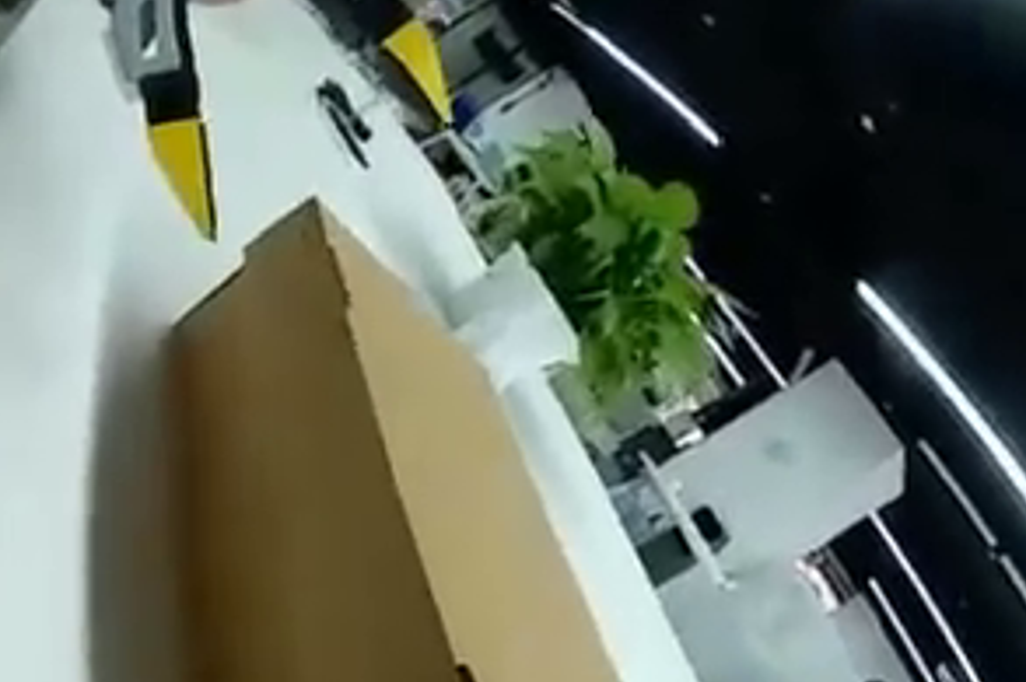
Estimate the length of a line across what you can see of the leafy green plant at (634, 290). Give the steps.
Physical size ≈ 38.1 cm
Endpoints: (537, 137), (698, 391)
Size in the image = √((698 - 537)² + (391 - 137)²) = 301 px
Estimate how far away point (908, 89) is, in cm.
257.4
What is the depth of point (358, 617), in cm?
19.1
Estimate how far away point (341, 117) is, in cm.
98.2
